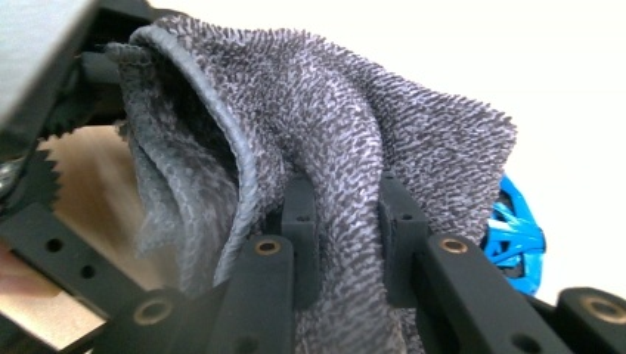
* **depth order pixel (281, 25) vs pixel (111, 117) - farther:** pixel (281, 25)
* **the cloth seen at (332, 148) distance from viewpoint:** 8.9 cm
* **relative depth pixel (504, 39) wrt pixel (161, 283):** 6.9 cm
